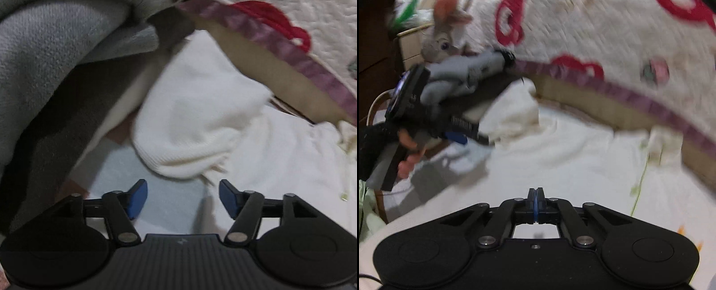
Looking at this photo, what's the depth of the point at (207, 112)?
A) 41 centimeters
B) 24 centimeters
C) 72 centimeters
B
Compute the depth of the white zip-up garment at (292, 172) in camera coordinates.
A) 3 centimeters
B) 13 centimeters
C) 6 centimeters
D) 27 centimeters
D
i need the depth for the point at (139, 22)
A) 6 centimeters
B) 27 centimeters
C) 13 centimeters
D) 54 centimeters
C
